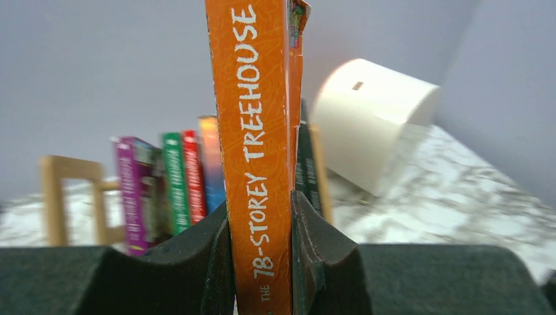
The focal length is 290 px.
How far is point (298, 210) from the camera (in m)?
0.11
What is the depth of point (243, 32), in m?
0.08
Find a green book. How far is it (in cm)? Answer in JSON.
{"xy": [172, 144], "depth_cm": 37.1}
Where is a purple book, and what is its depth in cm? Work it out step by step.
Location: (138, 155)
Edge pixels: (121, 197), (157, 193)
Span in pixels = √((157 − 121)² + (197 − 193)²) = 36 px
Actual span ≈ 4.5 cm
Depth = focal length × actual span / span in pixels = 290 × 4.5 / 36 = 36.2 cm
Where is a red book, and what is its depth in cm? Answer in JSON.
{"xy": [193, 176], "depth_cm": 37.1}
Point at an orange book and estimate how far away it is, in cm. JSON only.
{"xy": [250, 35], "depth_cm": 8.2}
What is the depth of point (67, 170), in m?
0.37
